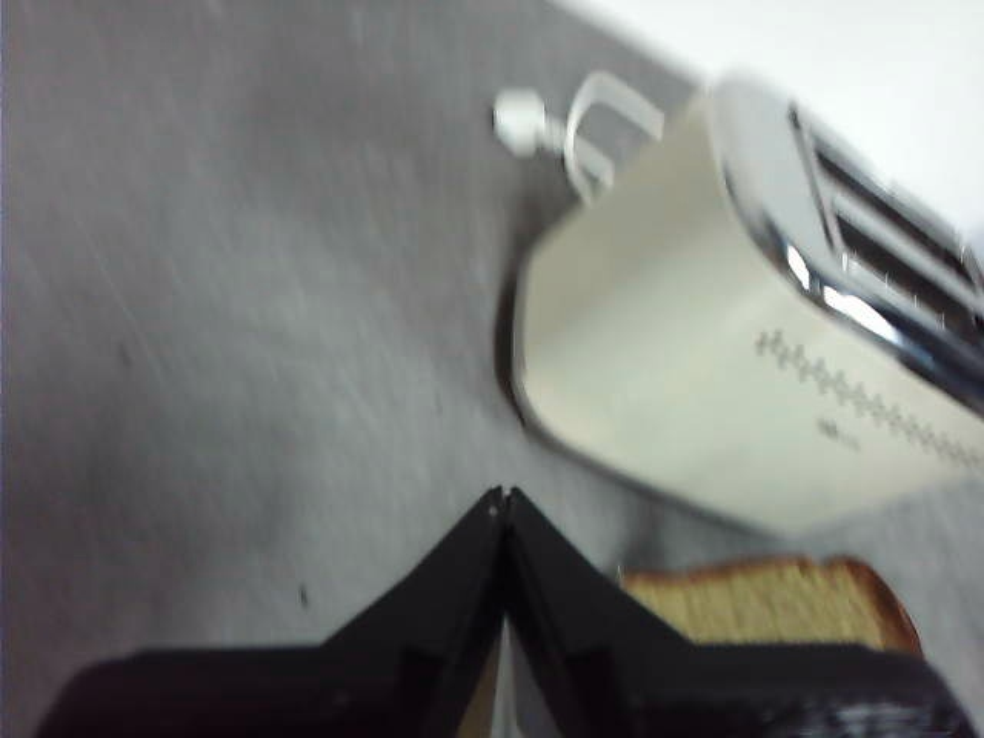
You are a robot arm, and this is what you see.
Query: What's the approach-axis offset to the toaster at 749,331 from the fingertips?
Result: 16.8 centimeters.
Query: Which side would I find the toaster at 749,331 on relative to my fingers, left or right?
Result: Right.
